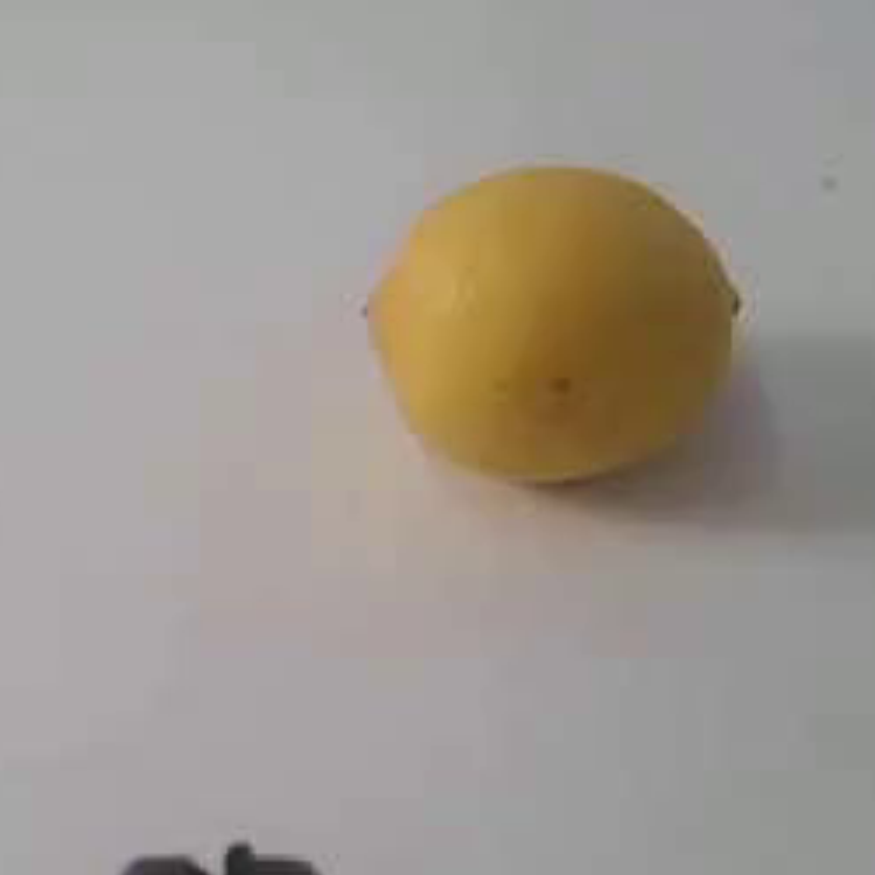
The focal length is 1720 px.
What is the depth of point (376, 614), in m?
0.299
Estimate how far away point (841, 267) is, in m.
0.365
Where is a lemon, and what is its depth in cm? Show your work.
Position in the image: (551, 320)
Edge pixels: (390, 390), (718, 259)
Size in the image = √((718 − 390)² + (390 − 259)²) = 353 px
Actual size ≈ 6.0 cm
Distance from the camera = focal length × actual size ÷ size in the image = 1720 × 6.0 ÷ 353 = 29.2 cm
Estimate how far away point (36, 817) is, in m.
0.270
